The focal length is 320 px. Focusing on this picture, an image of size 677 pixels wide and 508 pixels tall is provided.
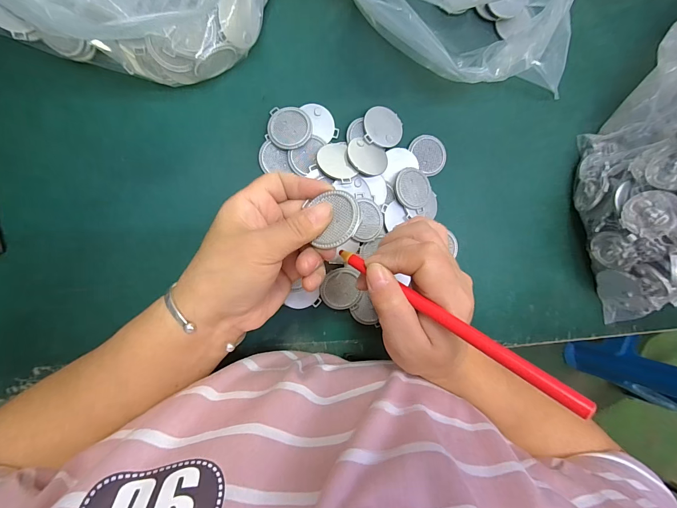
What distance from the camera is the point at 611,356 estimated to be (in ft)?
3.392

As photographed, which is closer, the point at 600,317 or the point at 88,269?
the point at 88,269

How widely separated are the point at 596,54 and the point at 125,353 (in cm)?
52.7

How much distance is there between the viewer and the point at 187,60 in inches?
10.03

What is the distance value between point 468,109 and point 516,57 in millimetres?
81

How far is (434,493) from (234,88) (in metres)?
0.332

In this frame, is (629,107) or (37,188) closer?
(37,188)

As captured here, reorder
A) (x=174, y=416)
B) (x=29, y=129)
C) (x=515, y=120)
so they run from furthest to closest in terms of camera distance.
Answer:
1. (x=515, y=120)
2. (x=29, y=129)
3. (x=174, y=416)

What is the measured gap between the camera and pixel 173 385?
0.704 feet

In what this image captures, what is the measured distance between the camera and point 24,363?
277 millimetres

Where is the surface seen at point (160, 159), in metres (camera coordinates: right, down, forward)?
(-0.160, -0.084, 0.290)

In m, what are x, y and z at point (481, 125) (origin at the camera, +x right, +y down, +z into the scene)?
(0.150, -0.135, 0.339)

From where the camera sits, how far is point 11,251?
272mm

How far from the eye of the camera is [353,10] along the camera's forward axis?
0.314 metres

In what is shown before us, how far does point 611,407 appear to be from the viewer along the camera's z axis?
3.846 ft

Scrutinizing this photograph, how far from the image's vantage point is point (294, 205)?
22.8cm

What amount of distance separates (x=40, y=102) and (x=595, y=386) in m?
1.544

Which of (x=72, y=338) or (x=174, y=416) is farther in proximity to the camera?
(x=72, y=338)

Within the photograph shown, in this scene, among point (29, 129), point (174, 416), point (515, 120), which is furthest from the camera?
point (515, 120)

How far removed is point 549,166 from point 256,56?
32.5cm

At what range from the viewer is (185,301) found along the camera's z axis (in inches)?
7.39

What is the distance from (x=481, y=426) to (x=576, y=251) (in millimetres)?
260

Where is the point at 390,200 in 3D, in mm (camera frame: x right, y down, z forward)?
(51, -52, 315)
